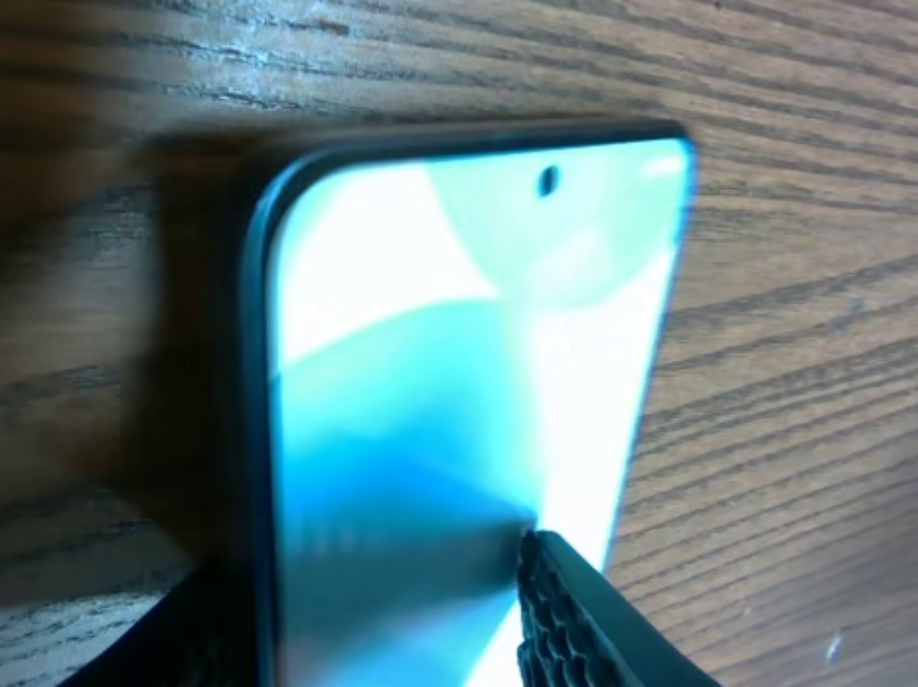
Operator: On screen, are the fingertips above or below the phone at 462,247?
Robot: Below
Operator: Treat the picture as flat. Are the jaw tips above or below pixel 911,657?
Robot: Above
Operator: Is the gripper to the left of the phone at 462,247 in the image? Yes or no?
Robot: Yes
